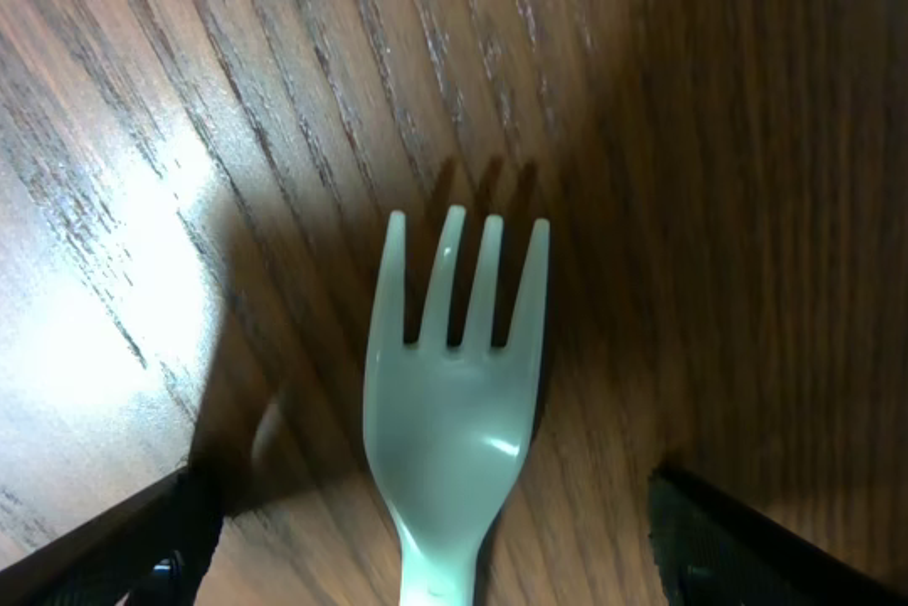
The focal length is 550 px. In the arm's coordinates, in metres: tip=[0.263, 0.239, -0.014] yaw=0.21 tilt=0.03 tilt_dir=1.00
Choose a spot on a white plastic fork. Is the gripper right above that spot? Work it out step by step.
White plastic fork: pixel (448, 396)
Where the gripper would land: (421, 498)
Error right in the image ≈ 0.003 m
Error up in the image ≈ 0.025 m
Image right, in the arm's axes = (cos(yaw), sin(yaw)) = (cos(0.21), sin(0.21)) = (0.978, 0.208)
Image up, in the arm's axes = (-sin(yaw), cos(yaw)) = (-0.208, 0.978)
Move = error right * image right + error up * image up = 0.003 * (0.978, 0.208) + 0.025 * (-0.208, 0.978) = (-0.002, 0.025) m
New position = tip + move = (0.263, 0.239) + (-0.002, 0.025) = (0.261, 0.264) m
Length of the move = sqrt((-0.002)^2 + 0.025^2) = 0.025 m
Lined up (within 0.02 m)? 0.025 >= 0.02, so no
